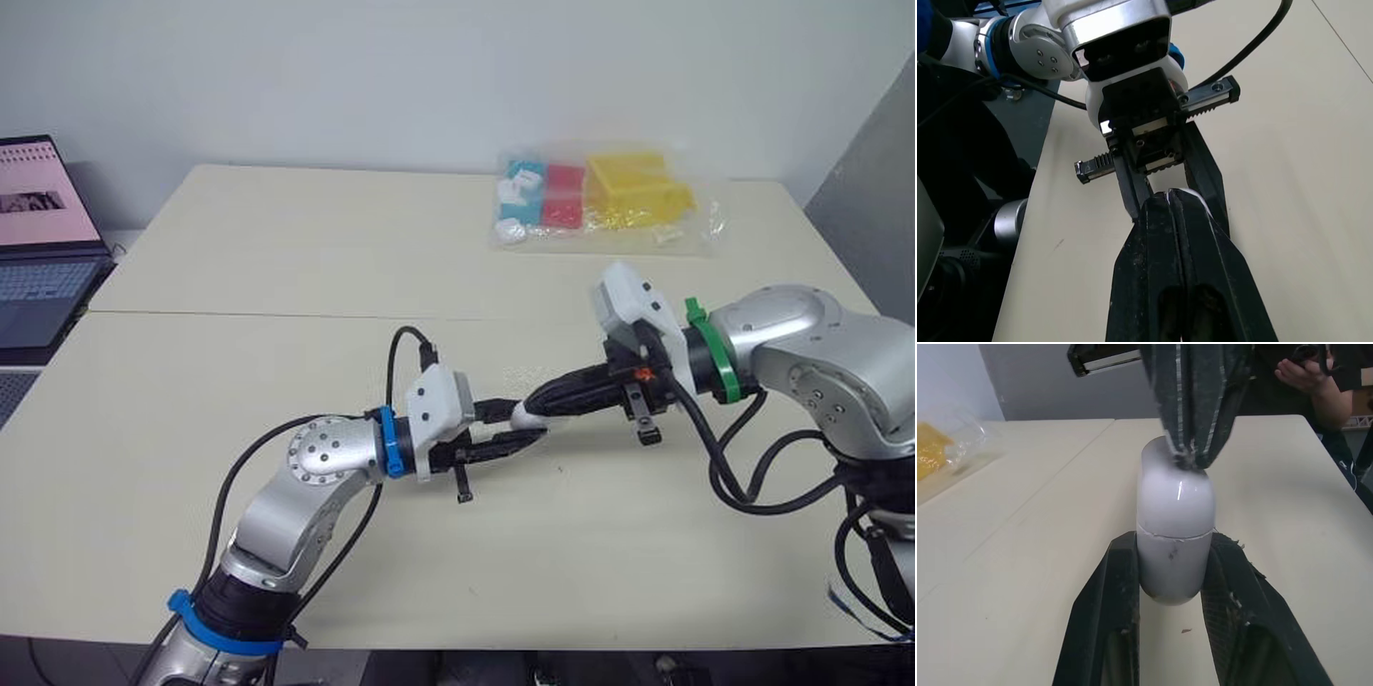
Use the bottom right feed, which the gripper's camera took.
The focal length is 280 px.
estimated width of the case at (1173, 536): 20 mm
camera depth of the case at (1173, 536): 67 mm
